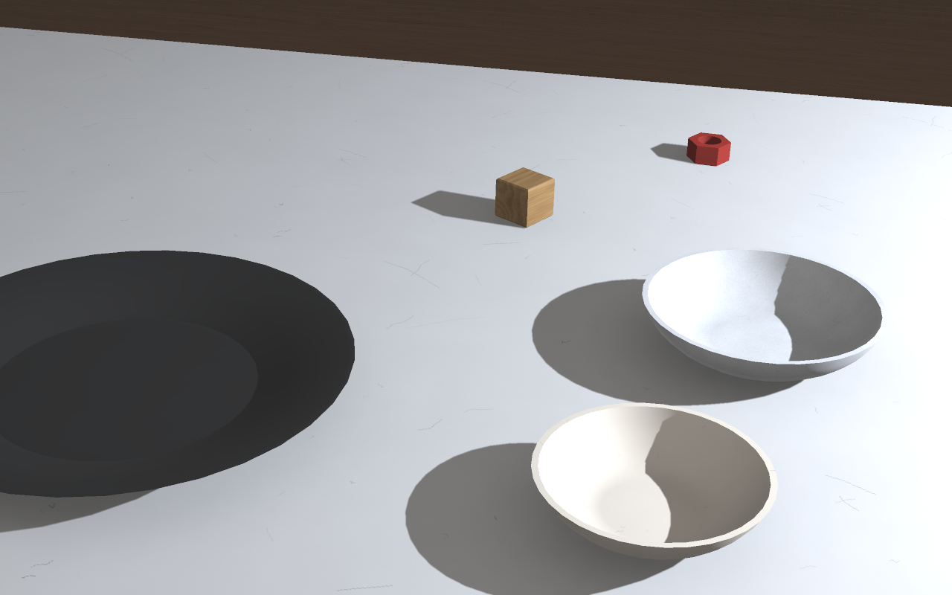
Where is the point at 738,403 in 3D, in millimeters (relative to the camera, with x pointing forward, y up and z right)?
(682, -53, 131)

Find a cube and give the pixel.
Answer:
[524, 197]

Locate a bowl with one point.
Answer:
(654, 480)

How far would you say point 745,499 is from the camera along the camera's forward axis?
0.591 m

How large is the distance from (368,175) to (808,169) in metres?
0.302

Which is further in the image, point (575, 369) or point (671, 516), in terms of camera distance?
point (575, 369)

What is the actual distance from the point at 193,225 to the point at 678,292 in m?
0.303

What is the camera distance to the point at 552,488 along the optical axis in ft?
1.939

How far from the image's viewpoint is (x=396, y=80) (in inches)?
42.66

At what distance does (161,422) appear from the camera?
64.8 cm

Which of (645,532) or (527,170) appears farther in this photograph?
(527,170)

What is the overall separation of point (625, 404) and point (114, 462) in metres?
0.234

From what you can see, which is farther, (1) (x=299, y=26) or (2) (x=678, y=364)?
(1) (x=299, y=26)

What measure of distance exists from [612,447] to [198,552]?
0.622 feet

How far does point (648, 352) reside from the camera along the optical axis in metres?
0.723

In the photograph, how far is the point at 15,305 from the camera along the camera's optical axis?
72.5 cm

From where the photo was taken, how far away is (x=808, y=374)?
2.201 ft

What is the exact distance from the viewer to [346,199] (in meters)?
0.884

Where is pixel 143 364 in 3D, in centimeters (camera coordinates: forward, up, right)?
(69.4, -3.4, -16.8)
